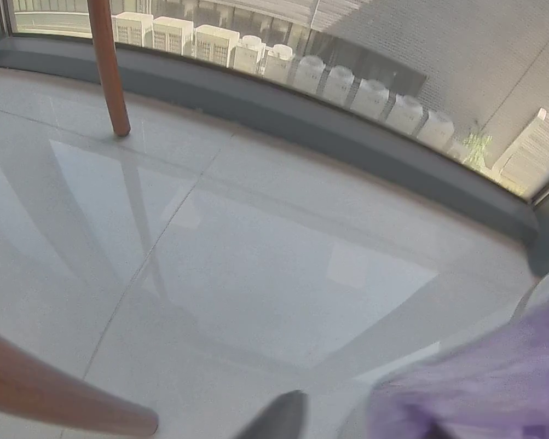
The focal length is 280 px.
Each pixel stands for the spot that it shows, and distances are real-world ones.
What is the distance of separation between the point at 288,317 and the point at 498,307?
0.35 meters

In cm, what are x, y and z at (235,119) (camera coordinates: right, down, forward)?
(-7.2, -17.6, 49.8)

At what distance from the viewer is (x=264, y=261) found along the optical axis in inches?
13.65

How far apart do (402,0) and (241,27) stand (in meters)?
0.28

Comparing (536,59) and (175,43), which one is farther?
(175,43)

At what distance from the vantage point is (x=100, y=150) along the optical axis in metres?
0.42

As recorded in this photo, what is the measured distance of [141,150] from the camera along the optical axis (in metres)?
0.43

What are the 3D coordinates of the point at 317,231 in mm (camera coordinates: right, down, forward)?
(59, 17, 387)

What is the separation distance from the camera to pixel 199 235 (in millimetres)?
357

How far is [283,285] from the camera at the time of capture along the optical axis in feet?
1.09

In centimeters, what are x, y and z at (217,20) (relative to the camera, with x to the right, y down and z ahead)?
(-11.7, -36.1, 47.2)

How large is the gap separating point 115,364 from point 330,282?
257 mm

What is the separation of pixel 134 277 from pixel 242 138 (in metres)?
0.29

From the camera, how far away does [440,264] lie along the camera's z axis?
38.7 cm

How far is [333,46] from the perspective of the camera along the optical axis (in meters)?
0.46

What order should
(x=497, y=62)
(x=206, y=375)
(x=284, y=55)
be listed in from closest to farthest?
1. (x=206, y=375)
2. (x=497, y=62)
3. (x=284, y=55)

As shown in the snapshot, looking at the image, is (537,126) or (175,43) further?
(175,43)

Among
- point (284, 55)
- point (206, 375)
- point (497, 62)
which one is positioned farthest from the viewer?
point (284, 55)

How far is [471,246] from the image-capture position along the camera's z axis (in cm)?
42.4

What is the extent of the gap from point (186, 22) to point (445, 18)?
1.465ft

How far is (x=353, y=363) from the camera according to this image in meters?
0.28

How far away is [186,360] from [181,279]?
9.0cm

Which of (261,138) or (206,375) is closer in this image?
(206,375)
